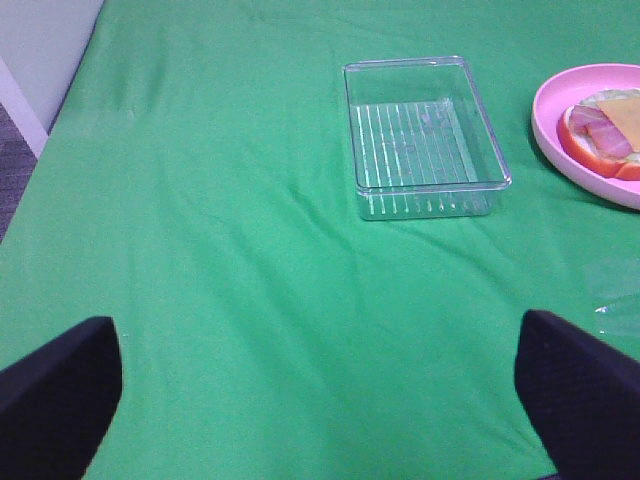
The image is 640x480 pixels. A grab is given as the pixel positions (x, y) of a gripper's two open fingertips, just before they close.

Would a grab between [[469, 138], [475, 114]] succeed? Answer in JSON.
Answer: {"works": false, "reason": "too_narrow"}

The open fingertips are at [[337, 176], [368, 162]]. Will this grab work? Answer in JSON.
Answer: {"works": true}

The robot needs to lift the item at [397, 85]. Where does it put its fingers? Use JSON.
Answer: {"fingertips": [[451, 140], [504, 142]]}

